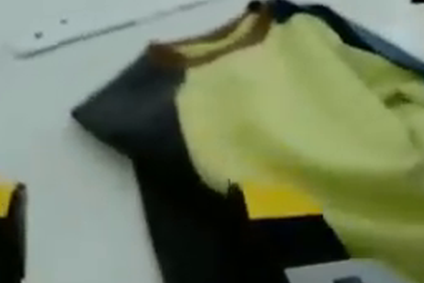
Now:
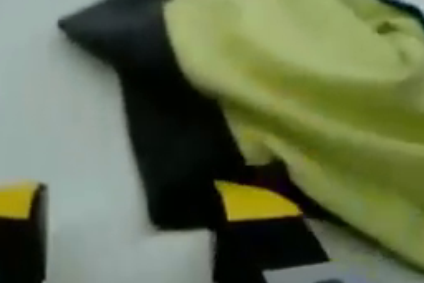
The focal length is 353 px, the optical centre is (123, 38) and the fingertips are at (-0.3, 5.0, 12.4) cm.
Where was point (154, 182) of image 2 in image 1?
out of view
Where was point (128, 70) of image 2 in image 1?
[143, 167]
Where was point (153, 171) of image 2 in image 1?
[172, 271]
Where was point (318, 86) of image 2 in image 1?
[331, 178]
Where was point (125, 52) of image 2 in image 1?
[138, 142]
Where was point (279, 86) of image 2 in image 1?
[291, 177]
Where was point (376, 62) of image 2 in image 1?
[387, 144]
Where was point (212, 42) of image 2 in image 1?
[225, 129]
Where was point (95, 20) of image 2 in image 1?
[107, 106]
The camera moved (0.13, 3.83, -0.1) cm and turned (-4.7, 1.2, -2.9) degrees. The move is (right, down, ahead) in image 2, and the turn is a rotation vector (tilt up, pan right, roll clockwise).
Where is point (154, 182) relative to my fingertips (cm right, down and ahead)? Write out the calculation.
Match in image 1: out of view, so can't triangulate
Depth by eye ≈ 13.8 cm
Right of the camera ≈ 1.3 cm
Down from the camera ≈ 6.0 cm
From the fingertips = (right, down, depth) - fingertips = (1.3, 6.0, 13.8) - (-0.3, 5.0, 12.4) = (1.6, 1.0, 1.4) cm
Between the fingers? maybe
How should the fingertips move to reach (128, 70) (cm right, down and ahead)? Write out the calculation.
Match in image 1: (143, 167)
Lens distortion: small
With the camera's turn undone = (143, 167) rotated by (4.7, -1.2, 2.9) degrees = (130, 136)
Parallax in y = 136 - 70 = 66 px
Pixels from centre = 136 - 38 = 98 px
Depth = (focal length · move down - pixels from centre · move ahead) / parallax = (353 · 3.83 - 98 · (-0.1)) / 66 = (1351.99 - (-9.8)) / 66 = 1361.79 / 66 = 20.6 cm
Right of the camera = (x - centre x) · depth / focal length = (128 - 123) · 20.6 / 353 = 0.3 cm
Down from the camera = (y - centre y) · depth / focal length = (70 - 38) · 20.6 / 353 = 1.9 cm
From the fingertips = (right, down, depth) - fingertips = (0.3, 1.9, 20.6) - (-0.3, 5.0, 12.4) = (0.6, -3.1, 8.2) cm
Between the fingers? no
